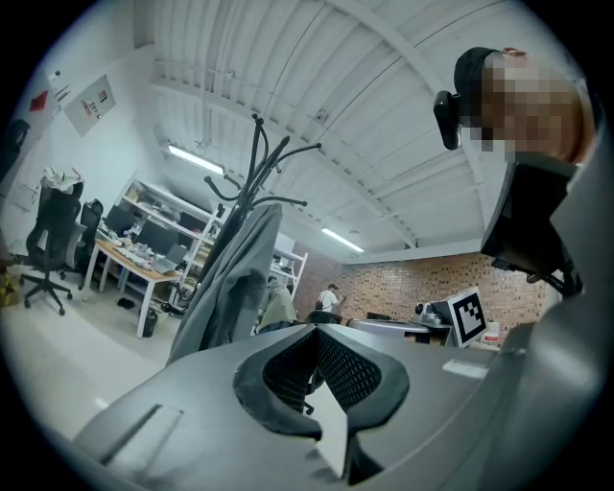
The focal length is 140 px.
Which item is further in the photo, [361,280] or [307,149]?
[361,280]

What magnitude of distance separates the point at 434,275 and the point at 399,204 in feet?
4.76

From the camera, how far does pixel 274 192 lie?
9.331 feet

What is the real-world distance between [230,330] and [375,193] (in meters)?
2.37

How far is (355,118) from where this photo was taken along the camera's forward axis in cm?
117.5

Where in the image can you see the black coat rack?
[256, 158]

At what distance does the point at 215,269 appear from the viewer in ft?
0.92

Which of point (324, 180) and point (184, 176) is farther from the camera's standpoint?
point (184, 176)

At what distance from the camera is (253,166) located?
367 millimetres

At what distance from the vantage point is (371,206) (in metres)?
2.12

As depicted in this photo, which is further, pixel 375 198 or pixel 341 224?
pixel 341 224

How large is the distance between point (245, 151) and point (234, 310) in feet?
8.51

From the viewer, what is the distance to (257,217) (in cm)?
34.0

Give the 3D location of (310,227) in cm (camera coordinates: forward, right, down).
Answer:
(339.3, -1.0, -44.9)

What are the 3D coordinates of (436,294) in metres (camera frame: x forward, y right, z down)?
(1.977, 2.158, 0.833)

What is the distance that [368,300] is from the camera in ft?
10.30

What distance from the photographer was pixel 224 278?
22.8 centimetres

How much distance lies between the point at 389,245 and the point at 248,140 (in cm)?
355.3
